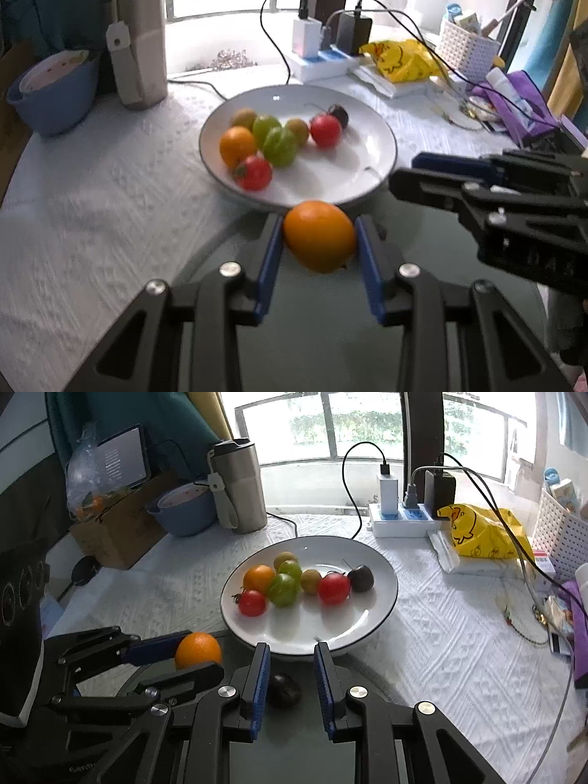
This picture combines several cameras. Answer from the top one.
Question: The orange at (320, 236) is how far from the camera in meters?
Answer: ~0.106 m.

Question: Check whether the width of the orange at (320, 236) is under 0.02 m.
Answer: No.

